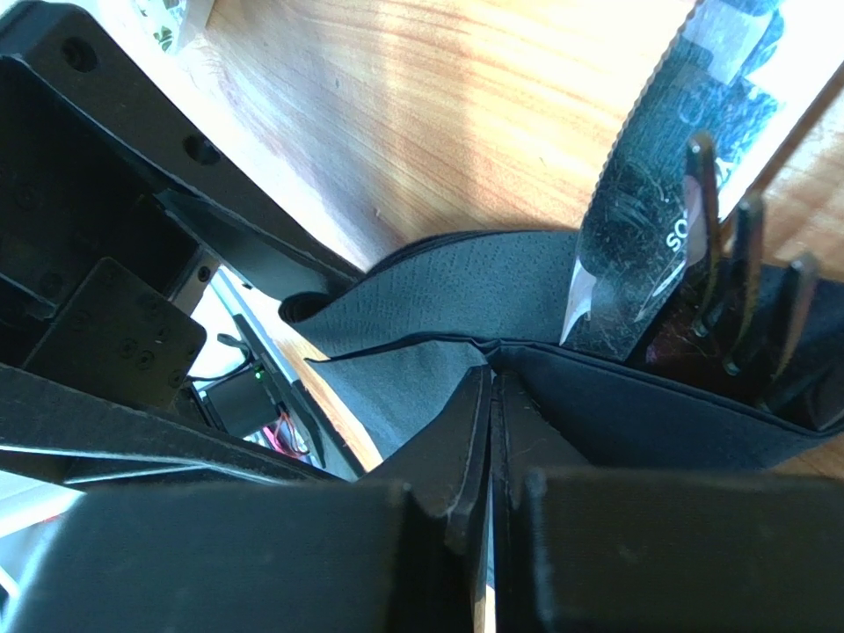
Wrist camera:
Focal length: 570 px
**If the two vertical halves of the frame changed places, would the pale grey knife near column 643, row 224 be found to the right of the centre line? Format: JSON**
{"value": "no"}

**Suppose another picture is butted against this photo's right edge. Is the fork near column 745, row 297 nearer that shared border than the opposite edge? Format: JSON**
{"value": "yes"}

